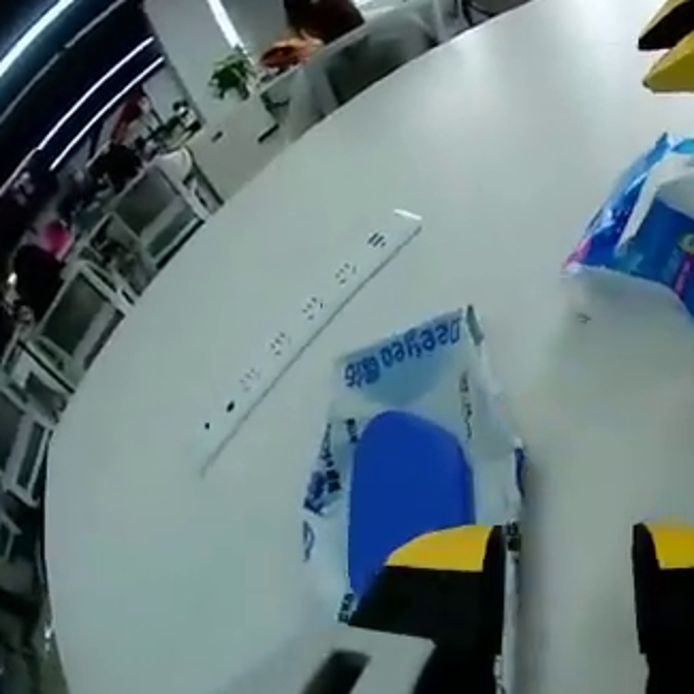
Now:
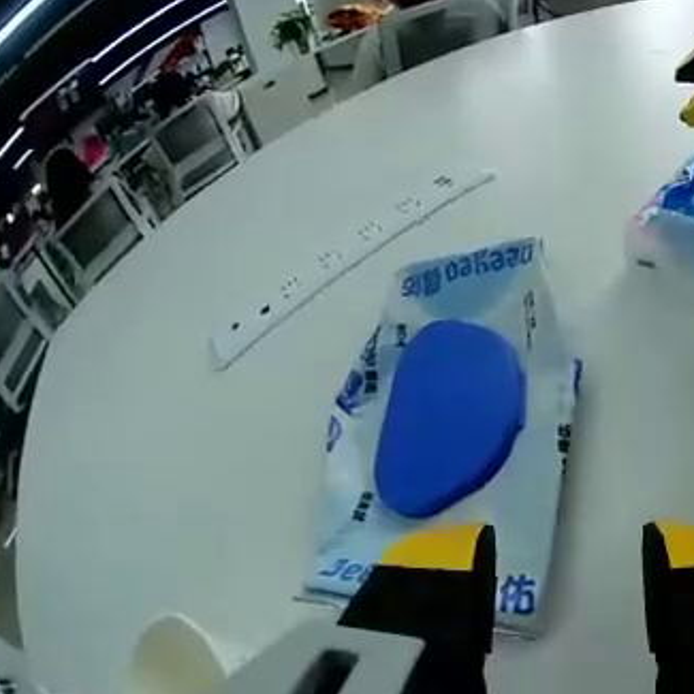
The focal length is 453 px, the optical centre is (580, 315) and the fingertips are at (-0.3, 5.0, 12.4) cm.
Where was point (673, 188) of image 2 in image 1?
[595, 236]
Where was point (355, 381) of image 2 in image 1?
[318, 481]
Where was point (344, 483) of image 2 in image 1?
[327, 588]
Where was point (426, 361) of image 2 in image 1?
[378, 456]
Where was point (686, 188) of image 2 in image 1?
[607, 237]
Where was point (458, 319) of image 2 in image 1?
[400, 409]
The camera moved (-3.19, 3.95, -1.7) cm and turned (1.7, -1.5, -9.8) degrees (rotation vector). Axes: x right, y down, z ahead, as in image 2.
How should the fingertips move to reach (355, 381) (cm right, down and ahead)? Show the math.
Same point in image 1: (318, 481)
Lens distortion: too large to triangulate
Depth by eye: about 23.5 cm
Right of the camera: about -12.9 cm
Down from the camera: about 3.8 cm
Offset = (right, down, depth) - fingertips = (-12.9, 3.8, 23.5) - (-0.3, 5.0, 12.4) = (-12.6, -1.2, 11.1) cm
Would the fingertips close on that exact spot? no
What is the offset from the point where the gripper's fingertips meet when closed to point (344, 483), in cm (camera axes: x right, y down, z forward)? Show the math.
Same point in image 1: (327, 588)
Lens distortion: too large to triangulate
Depth by eye: about 18.7 cm
Right of the camera: about -11.4 cm
Down from the camera: about 8.1 cm
Offset = (right, down, depth) - fingertips = (-11.4, 8.1, 18.7) - (-0.3, 5.0, 12.4) = (-11.1, 3.1, 6.3) cm
Would the fingertips close on that exact spot? no
